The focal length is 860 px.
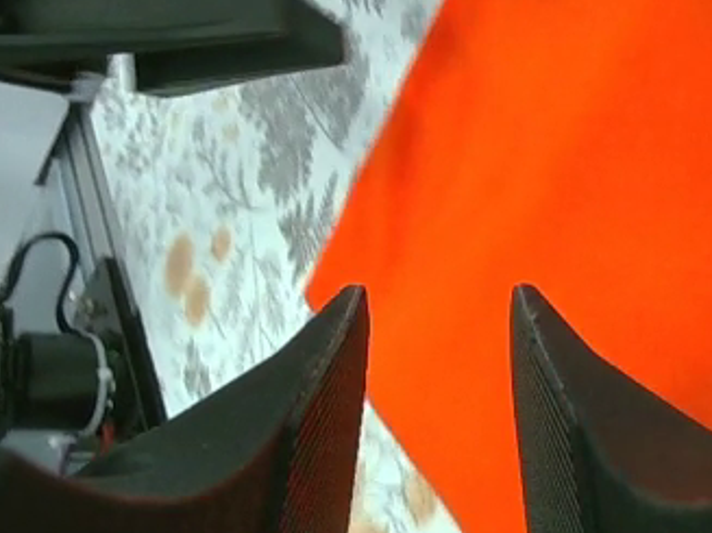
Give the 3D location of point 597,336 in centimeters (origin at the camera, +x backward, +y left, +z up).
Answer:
(-23.8, -6.8, -2.0)

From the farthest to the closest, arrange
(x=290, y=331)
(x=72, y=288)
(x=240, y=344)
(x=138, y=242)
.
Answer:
(x=72, y=288) > (x=138, y=242) > (x=240, y=344) > (x=290, y=331)

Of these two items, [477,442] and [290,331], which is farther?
[290,331]

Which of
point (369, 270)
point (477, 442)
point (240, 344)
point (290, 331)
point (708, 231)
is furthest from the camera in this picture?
point (240, 344)

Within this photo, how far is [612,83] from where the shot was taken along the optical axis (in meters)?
0.244

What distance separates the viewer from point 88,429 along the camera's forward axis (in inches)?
22.49

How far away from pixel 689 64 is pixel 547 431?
16.5 cm

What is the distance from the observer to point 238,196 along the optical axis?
492 mm

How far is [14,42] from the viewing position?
218 mm

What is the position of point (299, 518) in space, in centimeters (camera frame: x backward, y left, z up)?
(-8.3, 0.5, -2.3)

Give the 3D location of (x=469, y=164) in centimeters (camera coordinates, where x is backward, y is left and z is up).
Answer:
(-29.5, -4.0, 3.6)

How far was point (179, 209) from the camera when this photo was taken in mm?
555

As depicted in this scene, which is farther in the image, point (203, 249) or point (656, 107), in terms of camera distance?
point (203, 249)

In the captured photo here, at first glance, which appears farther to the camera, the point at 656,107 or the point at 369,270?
the point at 369,270

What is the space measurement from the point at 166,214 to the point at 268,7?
1.219 ft

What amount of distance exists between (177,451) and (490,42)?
24.3 cm

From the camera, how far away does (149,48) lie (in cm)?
22.2

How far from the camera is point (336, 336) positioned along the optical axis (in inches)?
4.64

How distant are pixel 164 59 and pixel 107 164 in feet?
1.385

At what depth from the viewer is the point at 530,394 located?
111mm

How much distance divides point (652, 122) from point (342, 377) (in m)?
0.154

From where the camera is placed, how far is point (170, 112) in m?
0.596

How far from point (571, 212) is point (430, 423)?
92 mm
